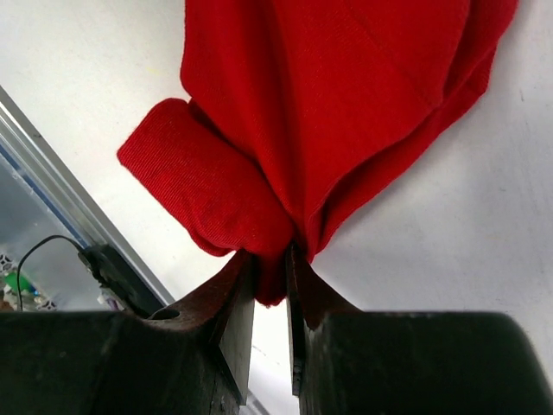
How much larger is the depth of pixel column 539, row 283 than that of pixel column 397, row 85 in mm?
29 mm
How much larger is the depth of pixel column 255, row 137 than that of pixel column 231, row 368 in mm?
36 mm
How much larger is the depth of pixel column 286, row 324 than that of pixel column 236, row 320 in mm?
129 mm
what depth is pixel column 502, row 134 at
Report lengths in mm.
86 mm
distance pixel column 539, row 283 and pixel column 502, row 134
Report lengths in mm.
52 mm
